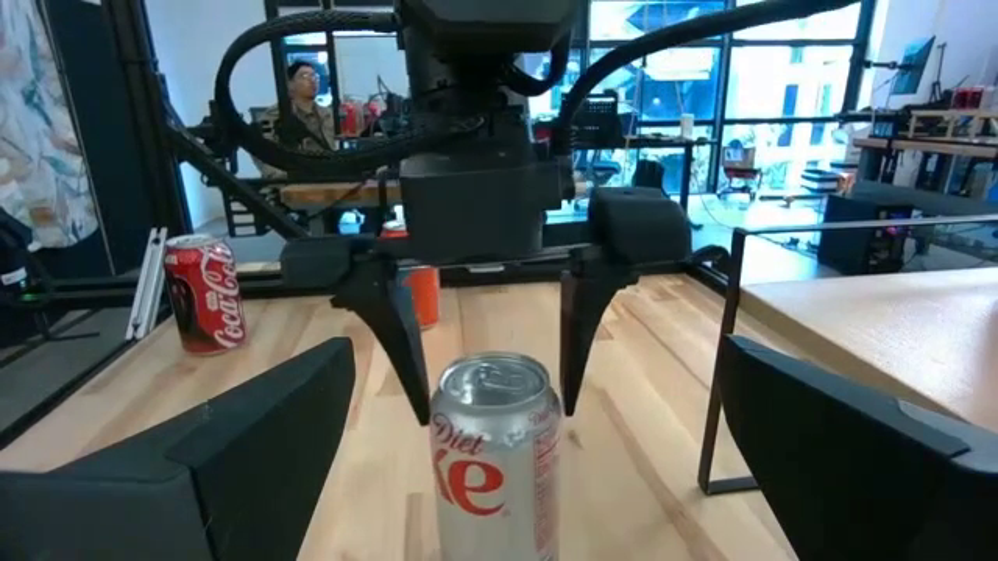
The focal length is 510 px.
The alignment correction needed for the Diet Coke can at (496,410) in the gripper's frame is 12 millimetres to the left and 79 millimetres down.
Along the gripper's pointing direction, the Diet Coke can at (496,410) lies ahead of the fingertips by 96 millimetres.
